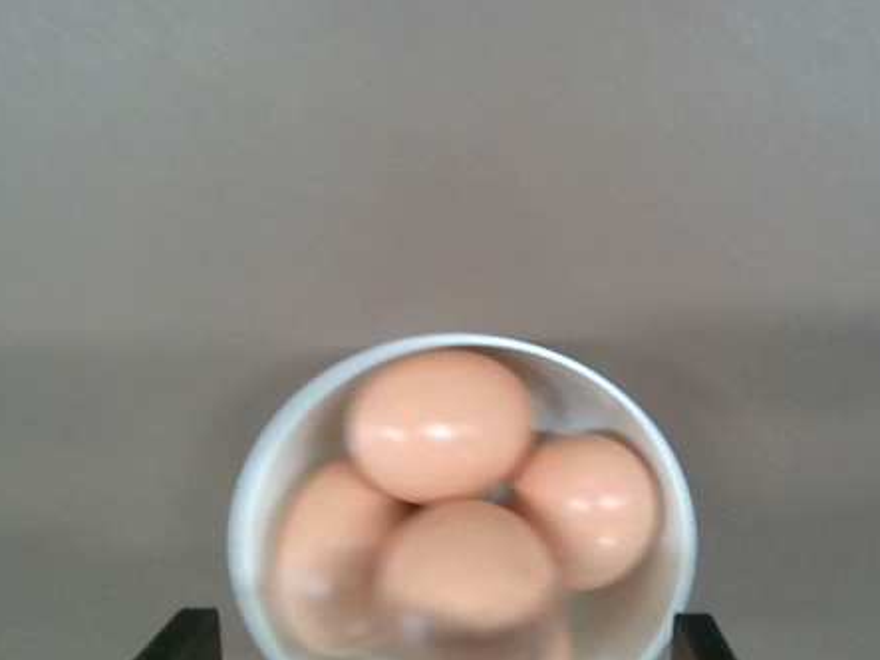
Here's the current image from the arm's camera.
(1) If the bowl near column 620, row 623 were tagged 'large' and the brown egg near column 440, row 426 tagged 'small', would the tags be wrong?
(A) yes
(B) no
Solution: B
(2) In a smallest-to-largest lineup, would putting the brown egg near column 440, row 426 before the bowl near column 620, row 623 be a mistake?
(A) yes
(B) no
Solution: B
